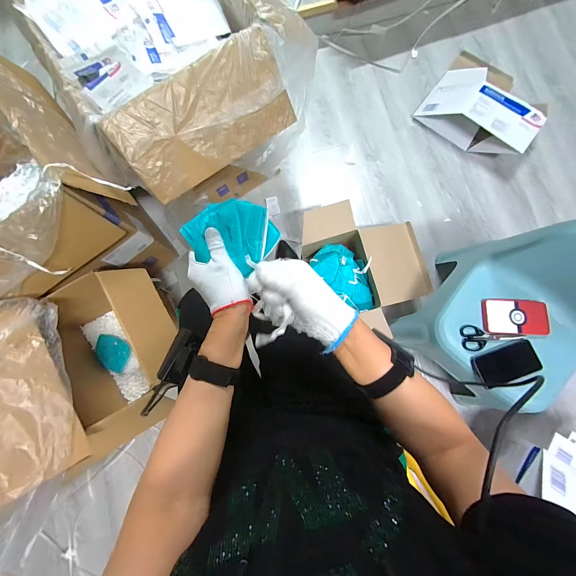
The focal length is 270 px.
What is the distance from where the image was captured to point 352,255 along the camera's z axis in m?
1.004

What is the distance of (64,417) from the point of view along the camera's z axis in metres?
0.579

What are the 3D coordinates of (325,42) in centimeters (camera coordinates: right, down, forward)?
(16.6, -109.6, 121.4)

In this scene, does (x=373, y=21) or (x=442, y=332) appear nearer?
(x=442, y=332)

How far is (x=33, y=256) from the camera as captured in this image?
57.7 centimetres

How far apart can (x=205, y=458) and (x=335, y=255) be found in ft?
2.548

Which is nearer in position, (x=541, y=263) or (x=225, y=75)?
(x=225, y=75)

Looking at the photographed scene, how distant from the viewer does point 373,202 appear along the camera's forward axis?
1.117 meters

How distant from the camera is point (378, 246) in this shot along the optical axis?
1.026 metres

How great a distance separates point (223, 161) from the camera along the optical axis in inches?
26.45

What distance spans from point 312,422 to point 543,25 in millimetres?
1843

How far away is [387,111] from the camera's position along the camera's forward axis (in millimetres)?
1176

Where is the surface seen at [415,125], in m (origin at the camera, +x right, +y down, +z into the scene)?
(0.539, -0.690, 1.152)

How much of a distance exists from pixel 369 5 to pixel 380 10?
5.8cm

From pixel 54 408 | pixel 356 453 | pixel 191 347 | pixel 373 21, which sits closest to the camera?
pixel 191 347

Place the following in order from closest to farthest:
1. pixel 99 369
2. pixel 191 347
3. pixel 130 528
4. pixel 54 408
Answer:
pixel 130 528 → pixel 191 347 → pixel 54 408 → pixel 99 369

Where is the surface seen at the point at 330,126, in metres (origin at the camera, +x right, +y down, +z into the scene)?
(0.178, -0.684, 1.147)

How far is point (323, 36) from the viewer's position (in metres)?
1.205

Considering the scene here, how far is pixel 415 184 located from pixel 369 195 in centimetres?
18.4

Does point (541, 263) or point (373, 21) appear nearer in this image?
point (541, 263)

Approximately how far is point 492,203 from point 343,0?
1.034 m

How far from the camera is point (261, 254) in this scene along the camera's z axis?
0.357 meters

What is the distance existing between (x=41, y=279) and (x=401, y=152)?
51.04 inches
